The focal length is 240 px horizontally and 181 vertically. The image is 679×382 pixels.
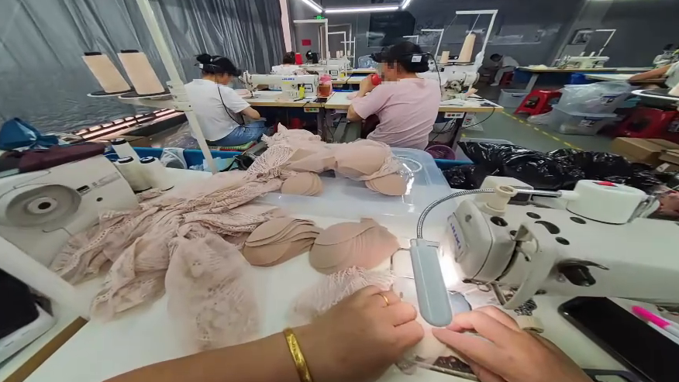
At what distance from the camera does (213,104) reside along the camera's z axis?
1.193 m

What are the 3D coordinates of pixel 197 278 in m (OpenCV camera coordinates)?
(-0.206, 0.163, 0.371)

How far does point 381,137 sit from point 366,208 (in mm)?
809

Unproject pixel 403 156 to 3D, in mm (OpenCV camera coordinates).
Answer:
(200, -147, 749)

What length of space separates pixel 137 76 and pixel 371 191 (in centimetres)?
60.2

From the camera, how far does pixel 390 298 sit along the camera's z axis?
32.6cm

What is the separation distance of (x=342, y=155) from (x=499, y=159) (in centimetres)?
36.0

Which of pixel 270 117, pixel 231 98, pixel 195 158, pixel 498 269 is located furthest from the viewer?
pixel 270 117

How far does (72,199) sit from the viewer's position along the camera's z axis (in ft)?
1.197

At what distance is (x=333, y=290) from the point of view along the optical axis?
374 mm

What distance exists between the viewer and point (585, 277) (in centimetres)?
20.1

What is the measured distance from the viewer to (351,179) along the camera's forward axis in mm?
611

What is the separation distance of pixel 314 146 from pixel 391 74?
0.802 metres

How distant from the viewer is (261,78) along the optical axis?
1.521 metres

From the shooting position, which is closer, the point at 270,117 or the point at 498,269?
the point at 498,269

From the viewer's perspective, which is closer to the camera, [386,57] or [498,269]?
[498,269]

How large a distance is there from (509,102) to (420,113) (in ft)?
12.672

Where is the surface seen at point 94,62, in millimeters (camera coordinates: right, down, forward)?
(-539, -367, 435)

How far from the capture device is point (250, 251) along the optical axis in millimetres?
424

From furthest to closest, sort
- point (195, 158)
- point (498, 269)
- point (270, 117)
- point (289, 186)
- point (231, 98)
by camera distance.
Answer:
point (270, 117) → point (231, 98) → point (195, 158) → point (289, 186) → point (498, 269)

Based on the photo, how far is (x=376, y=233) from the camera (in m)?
0.456

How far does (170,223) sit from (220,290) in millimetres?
170
